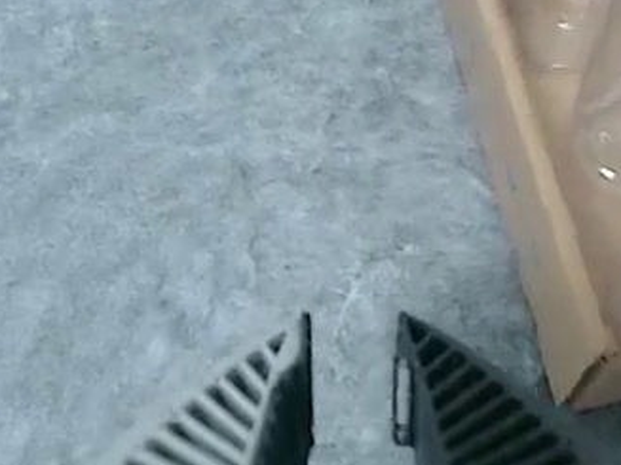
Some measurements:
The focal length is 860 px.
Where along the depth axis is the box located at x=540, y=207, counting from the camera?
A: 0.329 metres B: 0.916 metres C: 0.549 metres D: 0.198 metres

D

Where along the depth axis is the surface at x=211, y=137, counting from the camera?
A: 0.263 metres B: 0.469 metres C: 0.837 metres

A

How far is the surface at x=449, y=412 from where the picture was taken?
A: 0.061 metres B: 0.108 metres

B

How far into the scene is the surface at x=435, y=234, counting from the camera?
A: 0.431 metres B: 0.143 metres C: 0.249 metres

C

